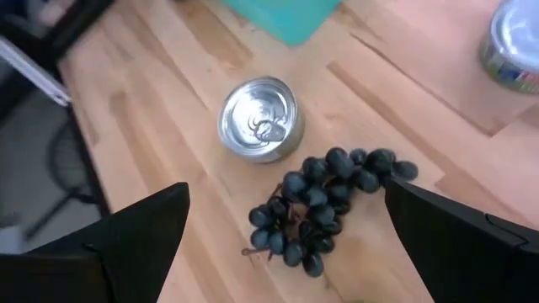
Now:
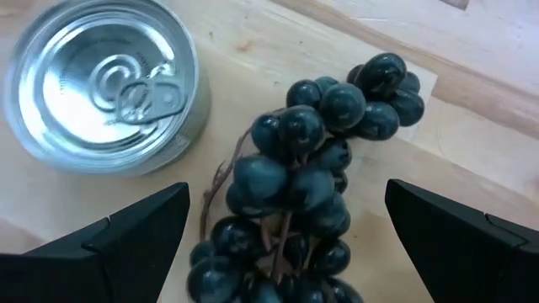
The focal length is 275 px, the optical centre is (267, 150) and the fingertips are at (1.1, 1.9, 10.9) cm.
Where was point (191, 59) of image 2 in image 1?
[292, 119]
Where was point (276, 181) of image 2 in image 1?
[300, 188]
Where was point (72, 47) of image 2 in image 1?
[249, 98]
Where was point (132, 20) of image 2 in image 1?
[276, 91]
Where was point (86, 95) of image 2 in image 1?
[247, 120]
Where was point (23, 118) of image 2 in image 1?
[221, 124]
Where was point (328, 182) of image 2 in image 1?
[323, 197]
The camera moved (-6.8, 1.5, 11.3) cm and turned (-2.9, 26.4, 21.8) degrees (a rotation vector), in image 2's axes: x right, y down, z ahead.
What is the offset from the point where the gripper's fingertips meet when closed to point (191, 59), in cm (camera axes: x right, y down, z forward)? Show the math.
In image 1: (292, 119)
Lens distortion: small
Without the rotation = (292, 119) rotated by (2.9, -26.4, -21.8) degrees = (145, 120)
Shift in y = 120 - 59 = 61 px
Pixels from centre = 120 - 150 = -30 px
Depth = (focal length · move down - pixels from centre · move ahead) / shift = (275 · 1.5 - (-30) · 11.3) / 61 = (412.5 - (-339)) / 61 = 751.5 / 61 = 12.3 cm
Right of the camera = (x - centre x) · depth / focal length = (191 - 267) · 12.3 / 275 = -3.4 cm
Down from the camera = (y - centre y) · depth / focal length = (59 - 150) · 12.3 / 275 = -4.1 cm
Offset = (right, down, depth) - fingertips = (-3.4, -4.1, 12.3) - (1.1, 1.9, 10.9) = (-4.5, -6.0, 1.4) cm
Would the fingertips close on that exact spot? no
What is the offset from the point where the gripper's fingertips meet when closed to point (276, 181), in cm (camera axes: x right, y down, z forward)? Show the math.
In image 1: (300, 188)
Lens distortion: small
Without the rotation = (300, 188) rotated by (2.9, -26.4, -21.8) degrees = (183, 185)
Shift in x = 183 - 276 = -93 px
Pixels from centre = 183 - 267 = -84 px
Depth = (focal length · move right - pixels from centre · move ahead) / shift = (275 · (-6.8) - (-84) · 11.3) / (-93) = (-1870 - (-949.2)) / (-93) = -920.8 / (-93) = 9.9 cm
Right of the camera = (x - centre x) · depth / focal length = (276 - 267) · 9.9 / 275 = 0.3 cm
Down from the camera = (y - centre y) · depth / focal length = (181 - 150) · 9.9 / 275 = 1.1 cm
Offset = (right, down, depth) - fingertips = (0.3, 1.1, 9.9) - (1.1, 1.9, 10.9) = (-0.8, -0.8, -1.0) cm
Would the fingertips close on that exact spot? maybe
